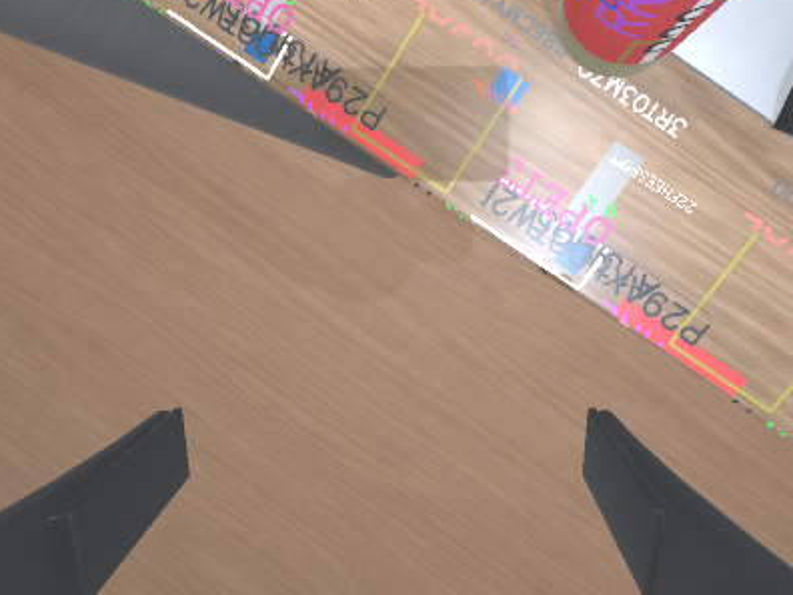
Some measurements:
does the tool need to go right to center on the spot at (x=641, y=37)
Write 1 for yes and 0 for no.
1
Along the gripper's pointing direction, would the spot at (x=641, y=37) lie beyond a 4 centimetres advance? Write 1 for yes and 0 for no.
1
